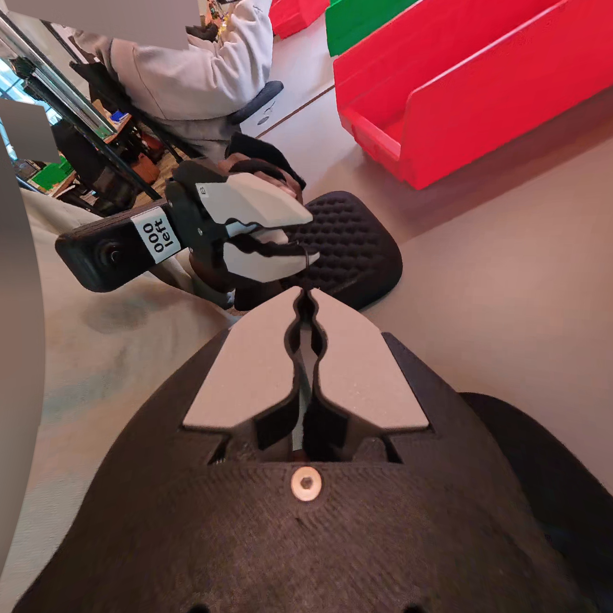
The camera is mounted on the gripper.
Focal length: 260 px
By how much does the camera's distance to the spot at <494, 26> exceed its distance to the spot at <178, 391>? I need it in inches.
10.6
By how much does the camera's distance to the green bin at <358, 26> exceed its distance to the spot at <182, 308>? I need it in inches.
11.9
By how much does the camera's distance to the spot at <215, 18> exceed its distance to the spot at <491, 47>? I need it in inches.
33.6
